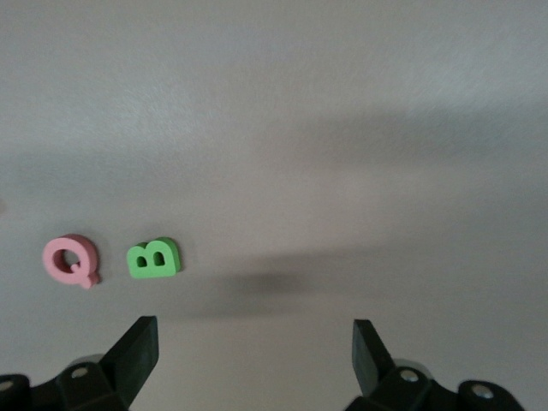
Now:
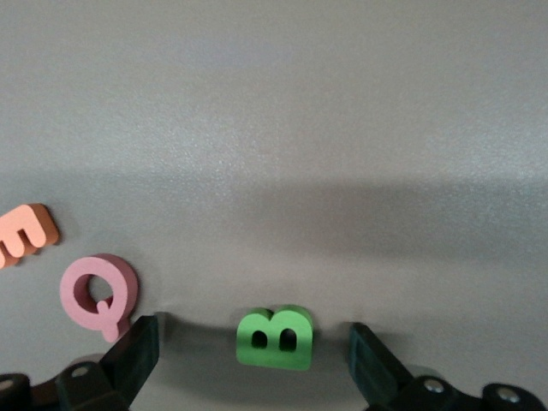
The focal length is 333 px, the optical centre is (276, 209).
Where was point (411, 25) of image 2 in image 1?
[197, 46]
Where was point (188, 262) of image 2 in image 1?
[91, 220]
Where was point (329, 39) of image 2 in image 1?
[146, 61]
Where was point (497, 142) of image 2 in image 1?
[264, 118]
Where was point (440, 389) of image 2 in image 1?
on the gripper
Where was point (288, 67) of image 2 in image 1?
[124, 83]
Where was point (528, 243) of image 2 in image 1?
[294, 180]
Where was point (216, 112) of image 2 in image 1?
[85, 119]
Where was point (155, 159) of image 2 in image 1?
[53, 156]
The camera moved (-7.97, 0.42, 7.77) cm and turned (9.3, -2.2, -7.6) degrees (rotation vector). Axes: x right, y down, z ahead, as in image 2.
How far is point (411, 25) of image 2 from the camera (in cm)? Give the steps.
Same point in image 1: (197, 46)
Lens distortion: small
Without the rotation = (197, 46) rotated by (-9.3, 2.2, 7.6) degrees = (232, 102)
Disparity in x = 232 − 411 = -179 px
Pixels from centre = 232 − 276 = -44 px
Depth = (focal length × move right − pixels from centre × move ahead) ÷ disparity = (333 × (-7.97) − (-44) × 7.77) ÷ (-179) = (-2654.01 − (-341.88)) ÷ (-179) = -2312.13 ÷ (-179) = 12.9 cm
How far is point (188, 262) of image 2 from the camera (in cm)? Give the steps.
Same point in image 1: (91, 220)
Lens distortion: small
Without the rotation = (91, 220) rotated by (-9.3, 2.2, 7.6) degrees = (102, 250)
Disparity in x = 102 − 188 = -86 px
Pixels from centre = 102 − 276 = -174 px
Depth = (focal length × move right − pixels from centre × move ahead) ÷ disparity = (333 × (-7.97) − (-174) × 7.77) ÷ (-86) = (-2654.01 − (-1351.98)) ÷ (-86) = -1302.03 ÷ (-86) = 15.1 cm
